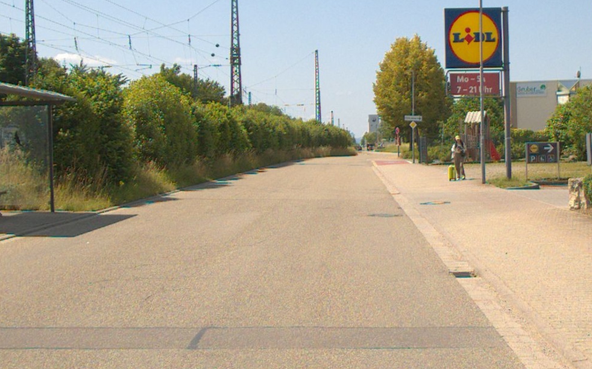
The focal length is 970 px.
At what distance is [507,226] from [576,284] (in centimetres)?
736

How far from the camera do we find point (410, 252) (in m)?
14.6

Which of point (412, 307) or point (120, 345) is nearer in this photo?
point (120, 345)

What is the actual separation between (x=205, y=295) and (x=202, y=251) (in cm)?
442

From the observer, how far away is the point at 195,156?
38626 mm

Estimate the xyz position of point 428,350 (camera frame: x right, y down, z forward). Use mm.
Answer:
(1037, 1240, 7620)

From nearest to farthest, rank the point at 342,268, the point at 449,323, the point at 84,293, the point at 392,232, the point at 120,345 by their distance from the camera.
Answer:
the point at 120,345, the point at 449,323, the point at 84,293, the point at 342,268, the point at 392,232

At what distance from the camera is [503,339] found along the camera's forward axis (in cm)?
801

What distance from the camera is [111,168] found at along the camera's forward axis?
86.8 feet

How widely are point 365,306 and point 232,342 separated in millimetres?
2031

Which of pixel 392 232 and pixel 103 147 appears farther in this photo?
pixel 103 147

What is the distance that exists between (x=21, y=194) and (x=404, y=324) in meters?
15.7

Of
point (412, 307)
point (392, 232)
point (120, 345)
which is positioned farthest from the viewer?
point (392, 232)

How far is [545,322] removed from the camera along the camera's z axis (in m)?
8.46

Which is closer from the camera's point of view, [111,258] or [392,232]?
[111,258]

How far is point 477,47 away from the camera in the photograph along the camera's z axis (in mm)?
32590

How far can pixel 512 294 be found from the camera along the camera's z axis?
1023 cm

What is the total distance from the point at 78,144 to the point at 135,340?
53.6ft

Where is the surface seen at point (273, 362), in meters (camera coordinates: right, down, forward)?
(-0.17, 1.27, 7.38)

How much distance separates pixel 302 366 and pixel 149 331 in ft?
6.21

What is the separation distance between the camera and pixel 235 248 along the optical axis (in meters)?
15.4

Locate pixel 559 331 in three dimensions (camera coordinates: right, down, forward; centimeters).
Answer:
(220, 118, 807)

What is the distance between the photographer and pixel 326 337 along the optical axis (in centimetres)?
813
